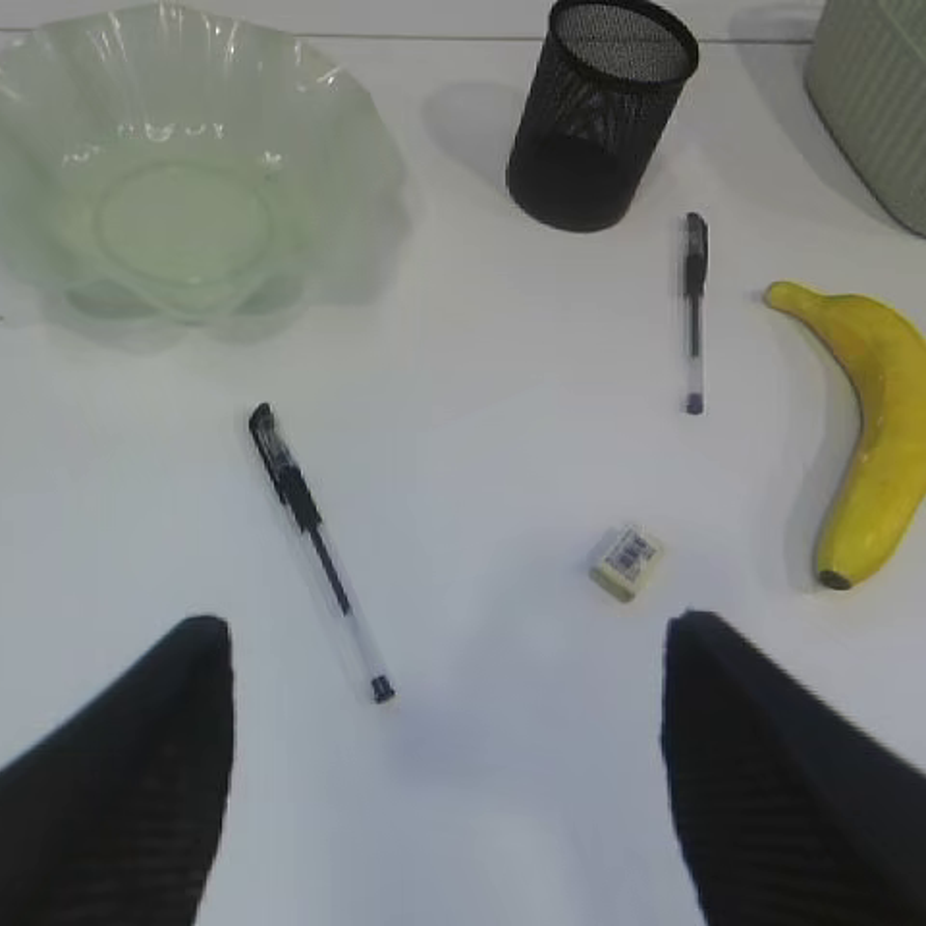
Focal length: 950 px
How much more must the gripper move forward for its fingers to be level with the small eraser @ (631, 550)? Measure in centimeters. 28.9 cm
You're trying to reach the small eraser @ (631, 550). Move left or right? right
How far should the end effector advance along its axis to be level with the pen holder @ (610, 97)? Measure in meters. 0.418 m
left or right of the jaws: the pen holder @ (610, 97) right
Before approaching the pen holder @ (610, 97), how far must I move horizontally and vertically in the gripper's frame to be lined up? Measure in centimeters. right: 8.6 cm, up: 5.7 cm
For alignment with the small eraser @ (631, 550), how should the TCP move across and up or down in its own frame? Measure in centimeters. right: 8.7 cm, down: 13.6 cm
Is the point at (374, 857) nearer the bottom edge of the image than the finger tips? yes
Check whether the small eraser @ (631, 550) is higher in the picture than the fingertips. yes
